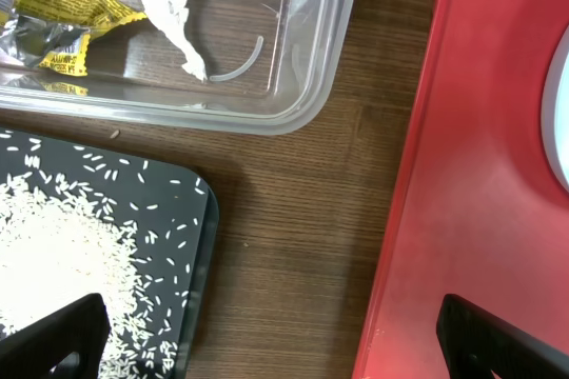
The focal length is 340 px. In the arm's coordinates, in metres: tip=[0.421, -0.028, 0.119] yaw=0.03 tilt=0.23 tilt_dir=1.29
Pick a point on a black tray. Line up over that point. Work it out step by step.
Black tray: at (184, 200)
Spot straight below the gripper: (260, 197)
Error right in the picture ~ -0.047 m
Error up in the picture ~ -0.001 m
Picture right, in the arm's axes = (cos(yaw), sin(yaw)) = (cos(0.03), sin(0.03)) = (1.000, 0.030)
Picture up, in the arm's axes = (-sin(yaw), cos(yaw)) = (-0.030, 1.000)
Move = error right * picture right + error up * picture up = -0.047 * (1.000, 0.030) + (-0.001) * (-0.030, 1.000) = (-0.047, -0.002) m
Goal = tip + move = (0.421, -0.028) + (-0.047, -0.002) = (0.374, -0.030) m
Length of the move = sqrt((-0.047)**2 + (-0.002)**2) = 0.047 m
Lined up before moving (within 0.02 m)? 0.047 >= 0.02, so no
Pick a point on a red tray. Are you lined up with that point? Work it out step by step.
Red tray: at (493, 240)
Spot straight below the gripper: (260, 197)
Error right in the picture ~ 0.165 m
Error up in the picture ~ -0.034 m
Picture right, in the arm's axes = (cos(yaw), sin(yaw)) = (cos(0.03), sin(0.03)) = (1.000, 0.030)
Picture up, in the arm's axes = (-sin(yaw), cos(yaw)) = (-0.030, 1.000)
Move = error right * picture right + error up * picture up = 0.165 * (1.000, 0.030) + (-0.034) * (-0.030, 1.000) = (0.166, -0.029) m
Goal = tip + move = (0.421, -0.028) + (0.166, -0.029) = (0.587, -0.057) m
Length of the move = sqrt(0.166**2 + (-0.029)**2) = 0.169 m
Lined up (within 0.02 m)? 0.169 >= 0.02, so no
